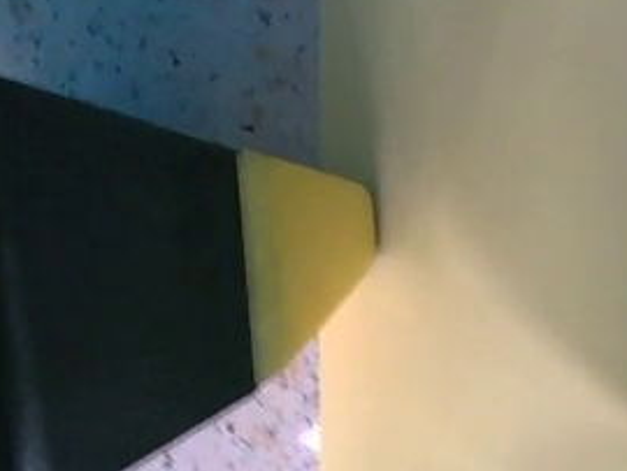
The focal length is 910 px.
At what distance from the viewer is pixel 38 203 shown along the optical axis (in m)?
0.12

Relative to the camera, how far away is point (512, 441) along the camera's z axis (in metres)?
0.16

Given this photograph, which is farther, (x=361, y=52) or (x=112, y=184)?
(x=361, y=52)

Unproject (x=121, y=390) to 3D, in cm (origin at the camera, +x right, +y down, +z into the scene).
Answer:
(-2.6, 2.1, 12.7)

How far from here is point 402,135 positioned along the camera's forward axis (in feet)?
0.53

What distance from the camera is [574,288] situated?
14.7 cm

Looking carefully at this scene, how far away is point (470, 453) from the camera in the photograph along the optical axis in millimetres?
161

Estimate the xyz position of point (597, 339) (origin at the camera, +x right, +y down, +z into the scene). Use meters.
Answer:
(0.047, 0.017, 0.146)

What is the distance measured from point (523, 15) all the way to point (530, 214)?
1.28 inches

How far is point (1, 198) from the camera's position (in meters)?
0.12

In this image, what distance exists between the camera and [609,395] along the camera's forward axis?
14.6 centimetres

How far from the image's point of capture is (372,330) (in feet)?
0.55

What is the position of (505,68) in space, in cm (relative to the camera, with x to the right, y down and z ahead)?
(3.2, -2.7, 14.9)

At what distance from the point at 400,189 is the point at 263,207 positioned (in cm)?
3.7

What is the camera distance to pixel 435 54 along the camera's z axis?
0.16 metres

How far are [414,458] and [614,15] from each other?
0.09 meters

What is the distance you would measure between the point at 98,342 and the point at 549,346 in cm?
7.3

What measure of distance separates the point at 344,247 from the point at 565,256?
0.04 metres

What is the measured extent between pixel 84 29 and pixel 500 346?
10.9 cm
